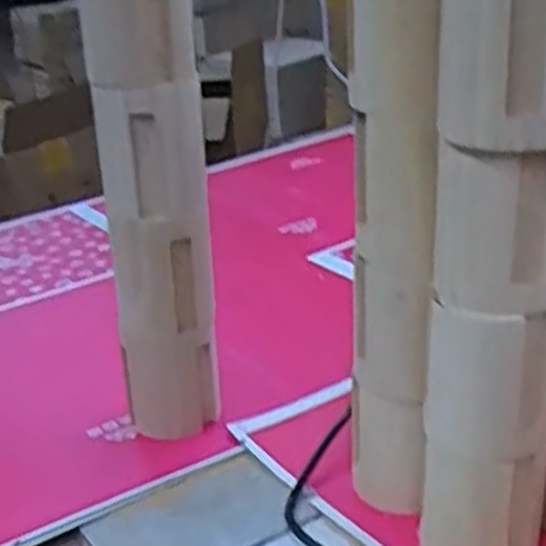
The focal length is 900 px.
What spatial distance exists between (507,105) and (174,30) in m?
0.304

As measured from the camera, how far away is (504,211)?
0.504 meters

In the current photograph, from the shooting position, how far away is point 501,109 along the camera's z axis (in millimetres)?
476

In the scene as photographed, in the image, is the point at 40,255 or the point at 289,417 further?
the point at 40,255

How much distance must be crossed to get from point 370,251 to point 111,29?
261mm

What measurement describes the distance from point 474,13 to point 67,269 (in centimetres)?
83.8

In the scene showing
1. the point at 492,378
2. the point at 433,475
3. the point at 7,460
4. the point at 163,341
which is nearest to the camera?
the point at 492,378

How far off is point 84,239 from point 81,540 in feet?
2.333

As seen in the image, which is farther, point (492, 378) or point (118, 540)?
point (118, 540)

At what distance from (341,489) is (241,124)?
220.6 centimetres

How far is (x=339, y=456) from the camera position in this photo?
2.345 ft

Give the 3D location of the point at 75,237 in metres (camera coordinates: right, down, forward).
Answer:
(-0.291, -0.052, 1.331)

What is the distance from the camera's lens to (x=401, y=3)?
1.745 feet

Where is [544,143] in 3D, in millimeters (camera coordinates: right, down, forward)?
(143, -68, 484)

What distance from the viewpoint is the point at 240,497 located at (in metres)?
0.696

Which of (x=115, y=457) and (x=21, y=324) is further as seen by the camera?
(x=21, y=324)

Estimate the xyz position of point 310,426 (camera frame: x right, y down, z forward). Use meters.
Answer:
(0.031, 0.129, 0.753)

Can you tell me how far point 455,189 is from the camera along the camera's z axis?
20.39 inches

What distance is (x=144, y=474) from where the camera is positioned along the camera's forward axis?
723 millimetres

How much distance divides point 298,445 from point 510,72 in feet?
1.227

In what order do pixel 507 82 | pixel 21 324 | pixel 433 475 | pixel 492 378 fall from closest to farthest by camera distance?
pixel 507 82, pixel 492 378, pixel 433 475, pixel 21 324

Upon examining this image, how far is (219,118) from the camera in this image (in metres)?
2.702

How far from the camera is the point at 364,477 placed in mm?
681
